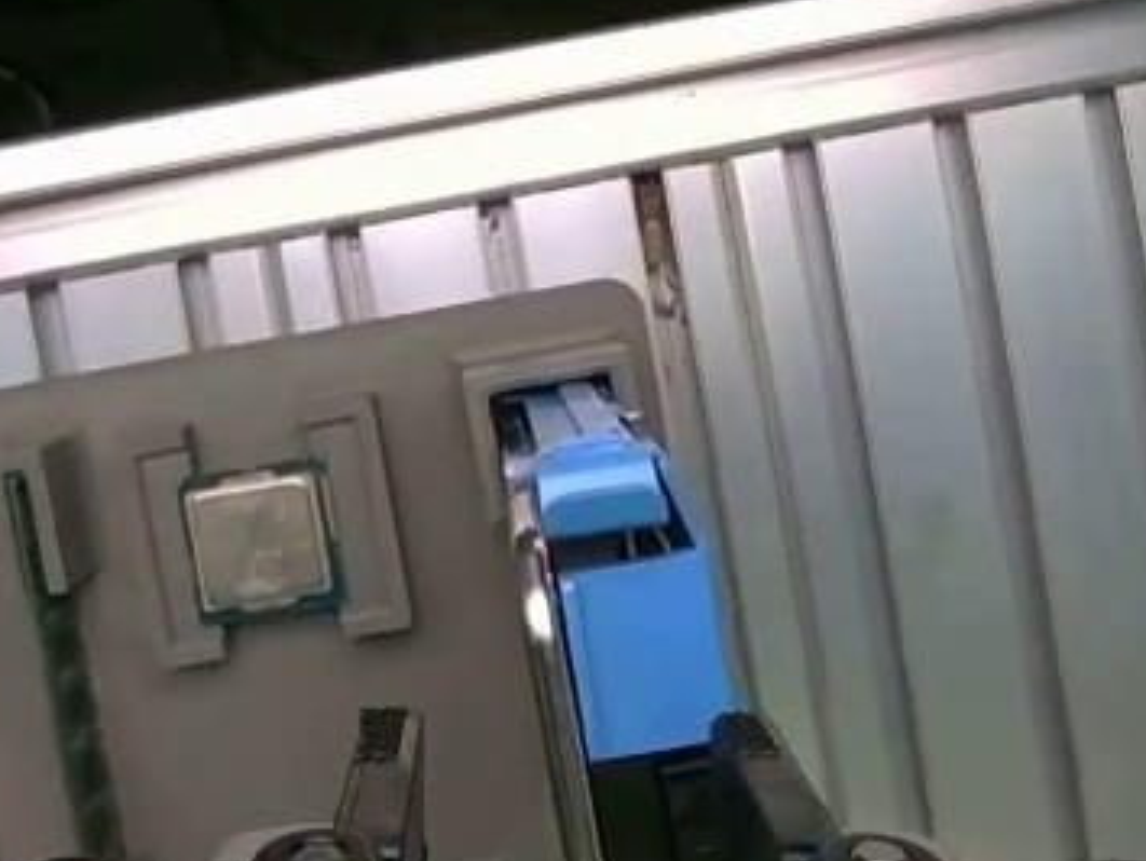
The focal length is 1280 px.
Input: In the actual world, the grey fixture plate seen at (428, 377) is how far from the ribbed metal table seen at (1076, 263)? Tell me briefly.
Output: Around 6.7 in.
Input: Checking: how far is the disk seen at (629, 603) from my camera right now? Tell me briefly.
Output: Looks like 6.8 in.
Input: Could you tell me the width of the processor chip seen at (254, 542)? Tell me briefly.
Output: I'd say 1.3 in.
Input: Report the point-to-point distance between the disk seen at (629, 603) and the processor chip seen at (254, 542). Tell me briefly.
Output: Straight line: 6.3 in.
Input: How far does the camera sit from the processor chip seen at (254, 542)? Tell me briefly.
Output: Roughly 12.3 in from the viewpoint.
